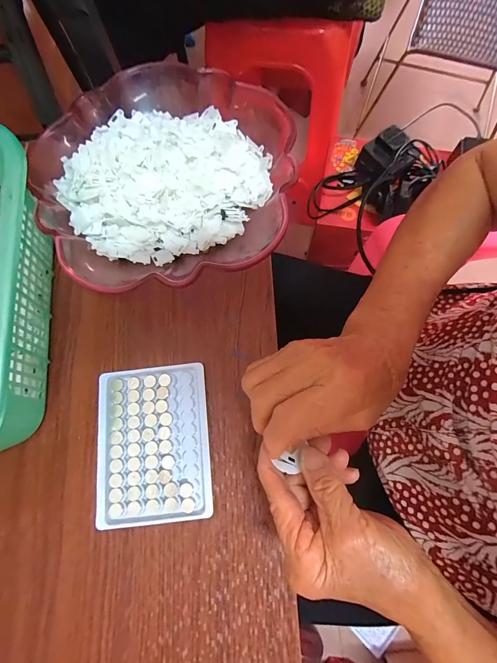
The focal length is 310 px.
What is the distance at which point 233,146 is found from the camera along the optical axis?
1.020 feet

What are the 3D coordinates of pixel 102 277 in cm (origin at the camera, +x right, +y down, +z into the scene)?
(-14.2, -5.3, 30.3)

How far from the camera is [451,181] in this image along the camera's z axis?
10.62 inches

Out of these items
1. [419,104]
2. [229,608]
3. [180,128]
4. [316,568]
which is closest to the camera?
[316,568]

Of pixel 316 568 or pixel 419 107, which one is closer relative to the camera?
pixel 316 568

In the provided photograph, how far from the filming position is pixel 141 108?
1.128ft

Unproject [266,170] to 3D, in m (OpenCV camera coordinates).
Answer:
(0.018, -0.158, 0.305)

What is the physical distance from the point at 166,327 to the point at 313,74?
60.6 centimetres

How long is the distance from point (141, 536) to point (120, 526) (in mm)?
21

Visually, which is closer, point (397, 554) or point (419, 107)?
point (397, 554)

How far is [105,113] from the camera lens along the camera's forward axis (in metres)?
0.329

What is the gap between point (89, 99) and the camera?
0.317 m

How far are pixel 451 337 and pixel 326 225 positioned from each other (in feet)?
1.028

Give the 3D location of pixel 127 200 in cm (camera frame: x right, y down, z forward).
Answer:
(-11.9, -12.9, 30.5)

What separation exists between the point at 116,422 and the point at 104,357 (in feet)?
0.222

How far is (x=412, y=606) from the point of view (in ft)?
0.583

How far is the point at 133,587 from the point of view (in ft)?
0.820

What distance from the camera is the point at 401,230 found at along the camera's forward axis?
27.6 centimetres

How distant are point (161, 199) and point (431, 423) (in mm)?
327

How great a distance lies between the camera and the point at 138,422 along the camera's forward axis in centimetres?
27.8

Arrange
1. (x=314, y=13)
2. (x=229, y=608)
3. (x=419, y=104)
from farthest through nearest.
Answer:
(x=419, y=104) → (x=314, y=13) → (x=229, y=608)

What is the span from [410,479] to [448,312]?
18.3cm

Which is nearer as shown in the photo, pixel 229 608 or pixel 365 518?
pixel 365 518
